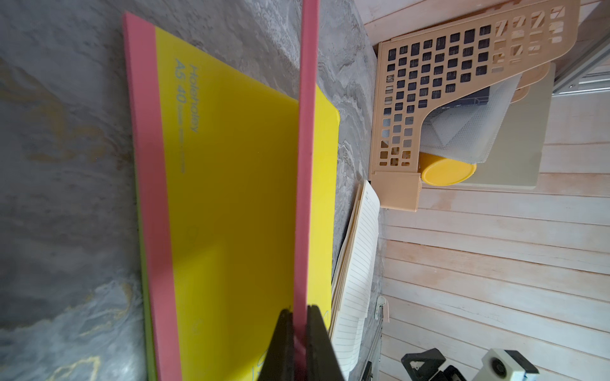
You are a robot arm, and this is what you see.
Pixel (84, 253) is 0 millimetres above the work surface.
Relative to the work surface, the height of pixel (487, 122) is 188 millimetres.
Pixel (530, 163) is 291 millimetres above the work surface.
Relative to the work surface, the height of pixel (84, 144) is 0 millimetres.
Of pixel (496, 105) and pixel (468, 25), pixel (468, 25) is lower.
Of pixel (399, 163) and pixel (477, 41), pixel (477, 41) is higher.
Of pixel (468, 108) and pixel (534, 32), pixel (468, 108) is lower.
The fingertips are 63 millimetres off the work surface.
